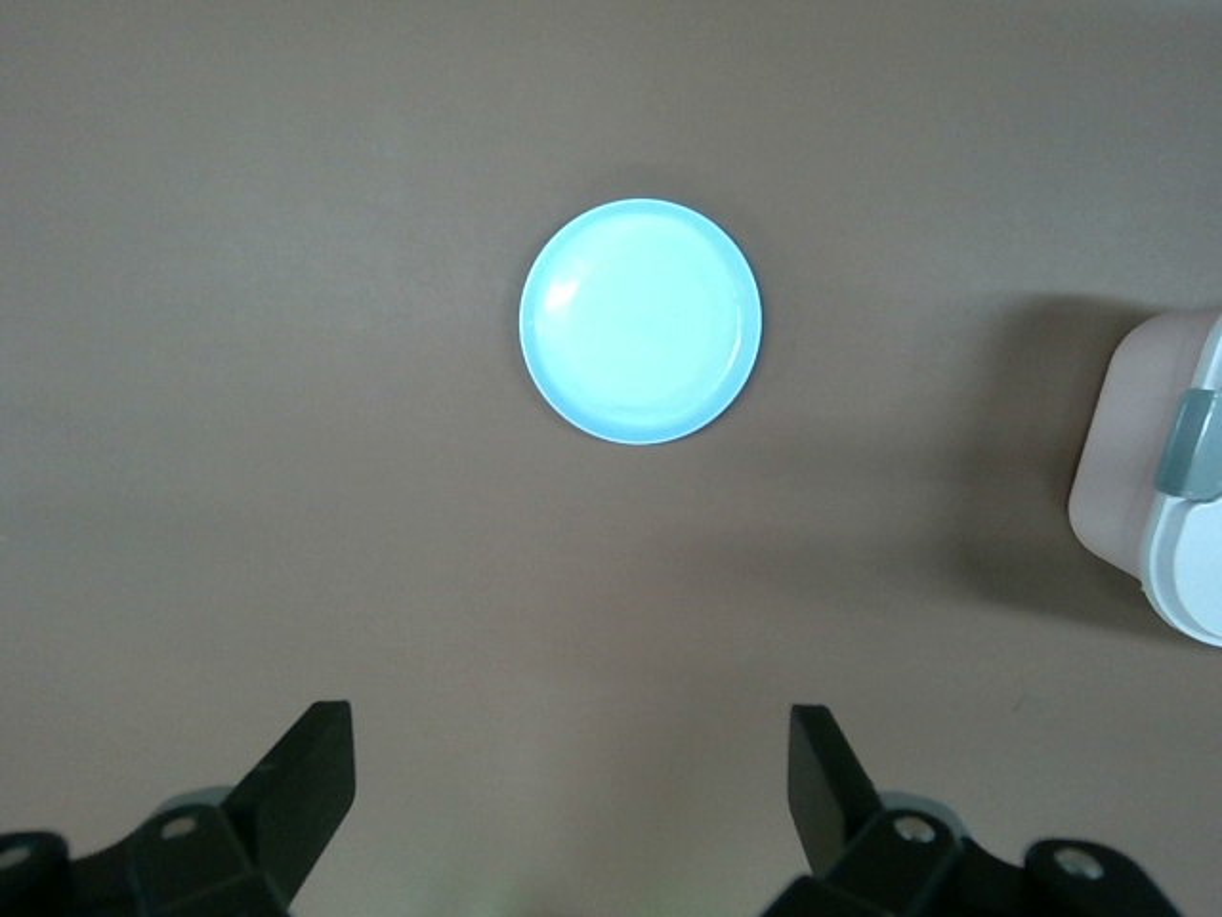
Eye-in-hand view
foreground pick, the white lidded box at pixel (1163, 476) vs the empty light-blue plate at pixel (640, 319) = white lidded box
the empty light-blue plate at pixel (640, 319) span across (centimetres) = 18.5
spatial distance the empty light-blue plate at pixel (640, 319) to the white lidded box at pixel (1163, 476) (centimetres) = 36.2
